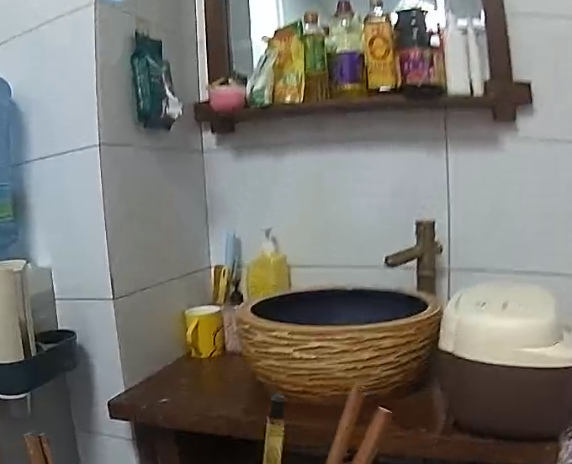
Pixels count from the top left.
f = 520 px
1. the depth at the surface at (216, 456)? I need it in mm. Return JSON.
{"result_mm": 938}
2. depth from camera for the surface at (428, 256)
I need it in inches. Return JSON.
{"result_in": 42.1}
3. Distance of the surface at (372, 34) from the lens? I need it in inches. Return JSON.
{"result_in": 42.2}
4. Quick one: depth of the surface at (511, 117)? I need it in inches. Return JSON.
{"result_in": 41.2}
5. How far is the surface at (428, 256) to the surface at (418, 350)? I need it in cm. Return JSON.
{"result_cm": 29.3}
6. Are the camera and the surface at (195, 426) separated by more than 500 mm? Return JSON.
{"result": true}
